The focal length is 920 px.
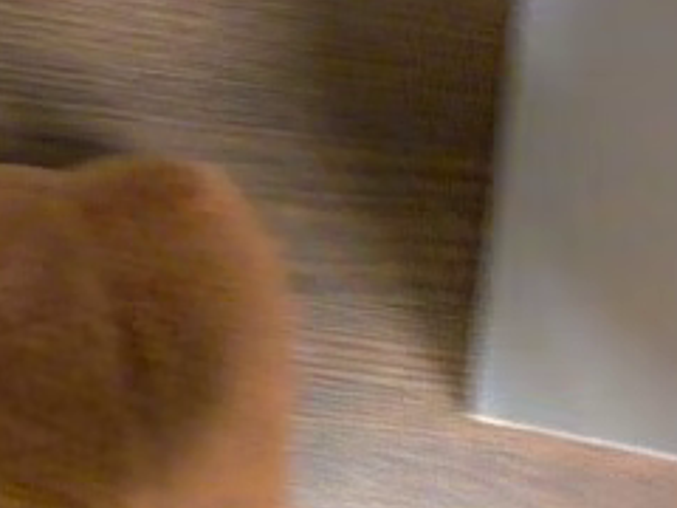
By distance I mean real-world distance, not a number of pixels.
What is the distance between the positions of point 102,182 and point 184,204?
0.013m

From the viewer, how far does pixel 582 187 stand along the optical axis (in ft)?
0.704

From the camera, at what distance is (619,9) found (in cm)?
21.5

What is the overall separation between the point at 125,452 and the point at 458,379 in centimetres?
14.0

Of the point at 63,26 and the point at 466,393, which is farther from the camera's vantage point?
the point at 466,393

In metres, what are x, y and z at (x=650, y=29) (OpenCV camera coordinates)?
(0.062, -0.046, 0.206)

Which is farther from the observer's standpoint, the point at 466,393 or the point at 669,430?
the point at 466,393

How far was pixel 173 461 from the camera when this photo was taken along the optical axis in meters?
0.116

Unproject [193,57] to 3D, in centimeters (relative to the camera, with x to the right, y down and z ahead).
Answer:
(-3.4, -4.6, 21.3)

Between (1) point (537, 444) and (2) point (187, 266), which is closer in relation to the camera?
(2) point (187, 266)

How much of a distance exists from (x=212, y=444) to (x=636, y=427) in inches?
3.99

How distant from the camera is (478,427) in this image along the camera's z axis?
244mm

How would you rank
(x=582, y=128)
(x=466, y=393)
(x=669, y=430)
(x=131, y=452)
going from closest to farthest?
1. (x=131, y=452)
2. (x=669, y=430)
3. (x=582, y=128)
4. (x=466, y=393)

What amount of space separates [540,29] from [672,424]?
0.102 m

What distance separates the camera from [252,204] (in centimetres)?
21.8

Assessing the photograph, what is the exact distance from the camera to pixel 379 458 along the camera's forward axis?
0.755 ft

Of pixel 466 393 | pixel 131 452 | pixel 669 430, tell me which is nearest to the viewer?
pixel 131 452

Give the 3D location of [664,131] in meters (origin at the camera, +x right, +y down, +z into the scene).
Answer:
(0.062, -0.024, 0.198)

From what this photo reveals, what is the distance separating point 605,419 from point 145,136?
0.372 feet

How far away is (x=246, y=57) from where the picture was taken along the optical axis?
22.0cm

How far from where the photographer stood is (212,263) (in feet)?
0.434

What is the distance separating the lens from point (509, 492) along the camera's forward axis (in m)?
0.247

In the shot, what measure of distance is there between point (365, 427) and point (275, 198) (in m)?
0.060
